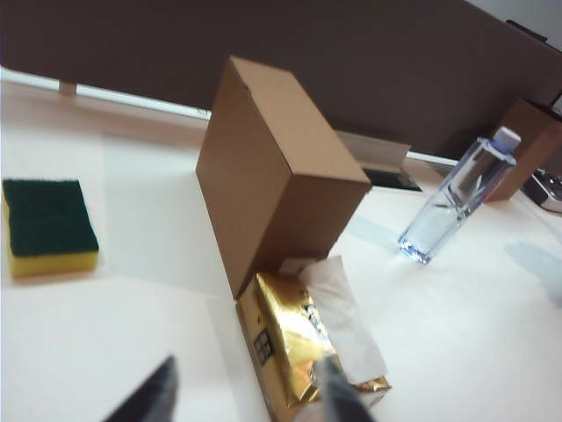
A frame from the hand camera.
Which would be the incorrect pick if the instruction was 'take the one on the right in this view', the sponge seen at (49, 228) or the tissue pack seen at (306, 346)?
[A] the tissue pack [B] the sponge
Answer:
B
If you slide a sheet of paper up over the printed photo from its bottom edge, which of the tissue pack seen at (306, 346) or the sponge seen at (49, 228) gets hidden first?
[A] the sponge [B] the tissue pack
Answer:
B
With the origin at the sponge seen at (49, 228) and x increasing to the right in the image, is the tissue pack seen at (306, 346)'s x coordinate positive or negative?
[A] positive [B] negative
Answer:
A
